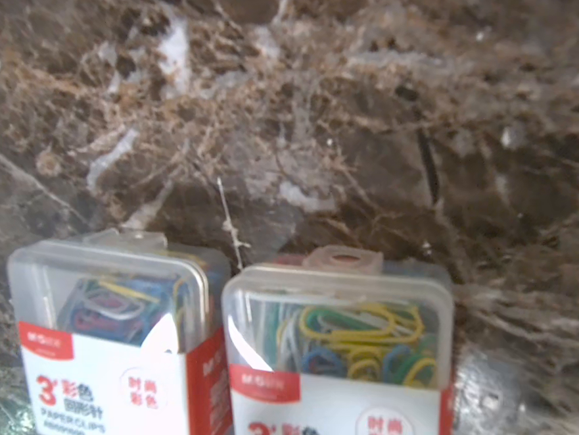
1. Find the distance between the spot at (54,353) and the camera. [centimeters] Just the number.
12.3
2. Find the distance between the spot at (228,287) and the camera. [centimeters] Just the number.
10.4
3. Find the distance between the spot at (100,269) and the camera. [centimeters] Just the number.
11.7
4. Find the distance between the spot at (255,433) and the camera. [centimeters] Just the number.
10.4
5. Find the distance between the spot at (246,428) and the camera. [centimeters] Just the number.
10.5
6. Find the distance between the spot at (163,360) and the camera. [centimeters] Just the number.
11.1
